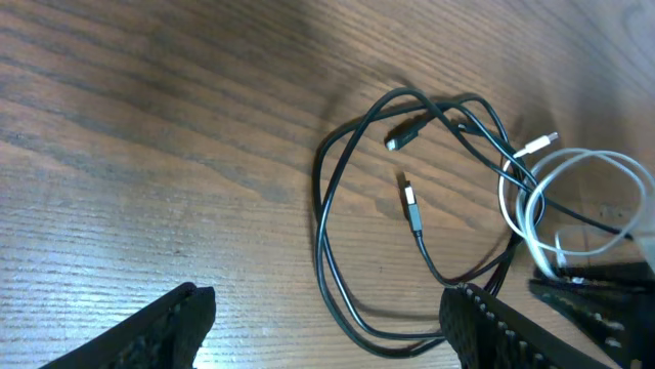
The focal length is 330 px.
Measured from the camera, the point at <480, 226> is 28.1 centimeters away.
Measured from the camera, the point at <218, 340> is 18.5 centimeters away.
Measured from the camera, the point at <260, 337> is 19.7 centimeters away.
